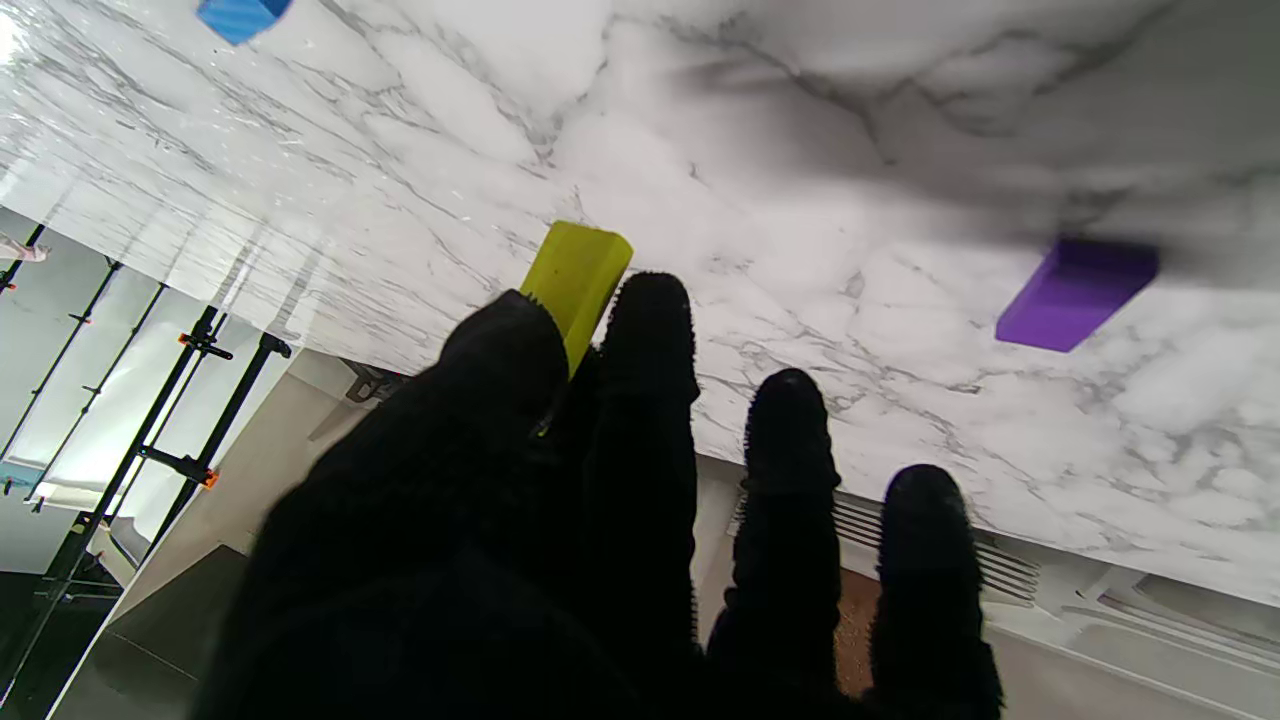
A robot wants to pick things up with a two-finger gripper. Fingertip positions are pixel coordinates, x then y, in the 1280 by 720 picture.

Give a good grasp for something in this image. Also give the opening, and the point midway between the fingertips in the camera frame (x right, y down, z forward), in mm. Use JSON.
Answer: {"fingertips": [[976, 283], [1161, 315]], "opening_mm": 42, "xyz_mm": [115, -22, 143]}

